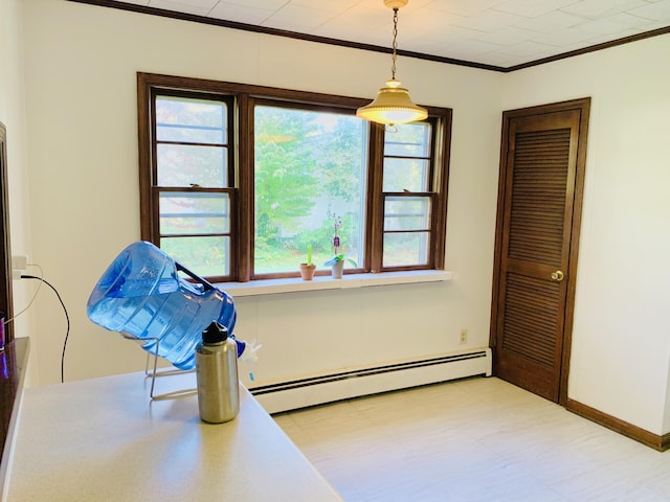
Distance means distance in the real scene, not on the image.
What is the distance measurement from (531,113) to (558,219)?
0.85 metres

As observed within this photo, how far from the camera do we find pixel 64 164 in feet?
8.62

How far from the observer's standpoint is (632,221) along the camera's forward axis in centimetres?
311

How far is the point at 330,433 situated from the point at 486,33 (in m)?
2.73

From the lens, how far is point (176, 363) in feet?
5.49

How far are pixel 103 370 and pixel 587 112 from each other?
357 cm

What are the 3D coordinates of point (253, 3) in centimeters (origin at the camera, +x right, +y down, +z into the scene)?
(-44, -134, 261)

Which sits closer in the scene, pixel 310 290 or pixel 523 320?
pixel 310 290

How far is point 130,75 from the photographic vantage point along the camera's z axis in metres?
2.73

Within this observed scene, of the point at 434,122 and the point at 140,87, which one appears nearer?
the point at 140,87

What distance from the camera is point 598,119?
3.29 meters

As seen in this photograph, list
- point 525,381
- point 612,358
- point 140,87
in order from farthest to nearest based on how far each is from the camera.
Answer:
point 525,381 > point 612,358 > point 140,87

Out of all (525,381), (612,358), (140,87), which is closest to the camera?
(140,87)

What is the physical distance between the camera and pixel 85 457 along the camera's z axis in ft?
3.92

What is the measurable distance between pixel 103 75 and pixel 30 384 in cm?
165

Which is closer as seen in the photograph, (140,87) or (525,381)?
(140,87)

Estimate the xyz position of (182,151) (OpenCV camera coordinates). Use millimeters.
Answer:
(-938, -615, 2971)

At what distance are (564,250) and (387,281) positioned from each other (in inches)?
51.7

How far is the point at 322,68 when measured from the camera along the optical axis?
325 cm

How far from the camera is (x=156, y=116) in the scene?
2883 mm

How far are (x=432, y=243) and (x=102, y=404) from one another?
2.87 metres

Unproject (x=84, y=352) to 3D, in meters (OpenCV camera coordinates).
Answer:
(-1.44, 0.59, 2.77)

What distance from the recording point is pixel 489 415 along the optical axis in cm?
341
